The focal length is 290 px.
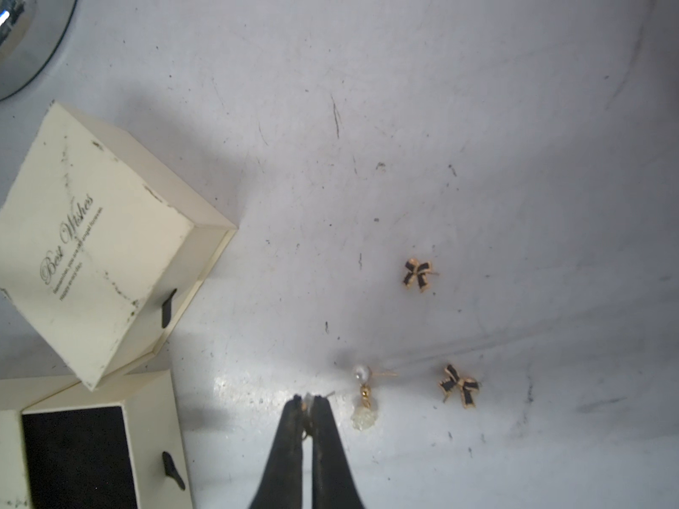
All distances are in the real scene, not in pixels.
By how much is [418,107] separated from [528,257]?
0.072m

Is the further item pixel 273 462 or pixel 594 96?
pixel 594 96

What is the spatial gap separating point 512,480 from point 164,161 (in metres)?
0.205

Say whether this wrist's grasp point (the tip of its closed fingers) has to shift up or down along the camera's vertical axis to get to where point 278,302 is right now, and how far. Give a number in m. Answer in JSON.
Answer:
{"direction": "up", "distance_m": 0.029}

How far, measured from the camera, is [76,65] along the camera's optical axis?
0.137 metres

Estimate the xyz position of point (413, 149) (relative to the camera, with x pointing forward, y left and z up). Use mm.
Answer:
(125, -30, 41)

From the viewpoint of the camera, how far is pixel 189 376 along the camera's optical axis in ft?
0.448

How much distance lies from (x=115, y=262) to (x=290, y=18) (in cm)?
12.3

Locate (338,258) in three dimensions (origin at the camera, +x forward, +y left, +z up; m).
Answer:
(0.129, 0.001, -0.002)

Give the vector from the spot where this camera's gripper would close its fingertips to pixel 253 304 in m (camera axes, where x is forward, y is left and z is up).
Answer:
(0.038, 0.031, 0.028)

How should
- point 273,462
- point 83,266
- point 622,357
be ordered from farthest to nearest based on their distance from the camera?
point 622,357 → point 83,266 → point 273,462

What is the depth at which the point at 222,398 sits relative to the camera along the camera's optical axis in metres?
0.135

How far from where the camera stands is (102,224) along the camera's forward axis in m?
0.098

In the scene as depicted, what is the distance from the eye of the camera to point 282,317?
13.2 centimetres

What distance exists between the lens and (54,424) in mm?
110

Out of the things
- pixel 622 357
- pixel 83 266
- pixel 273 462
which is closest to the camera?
pixel 273 462

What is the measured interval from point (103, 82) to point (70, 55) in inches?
1.05

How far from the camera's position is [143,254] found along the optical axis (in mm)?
97

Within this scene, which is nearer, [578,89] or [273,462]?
[273,462]

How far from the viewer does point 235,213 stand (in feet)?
0.434

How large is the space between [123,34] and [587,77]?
209 mm

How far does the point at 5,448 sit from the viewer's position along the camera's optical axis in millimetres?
109

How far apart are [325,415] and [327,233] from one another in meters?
0.070

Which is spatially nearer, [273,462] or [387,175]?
[273,462]

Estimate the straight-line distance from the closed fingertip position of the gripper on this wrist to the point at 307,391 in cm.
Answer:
3.9

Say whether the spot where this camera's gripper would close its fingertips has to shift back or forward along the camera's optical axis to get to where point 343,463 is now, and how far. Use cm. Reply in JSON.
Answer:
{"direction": "back", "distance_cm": 2.7}

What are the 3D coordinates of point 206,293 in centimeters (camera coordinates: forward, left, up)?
(13.5, 6.7, -1.8)
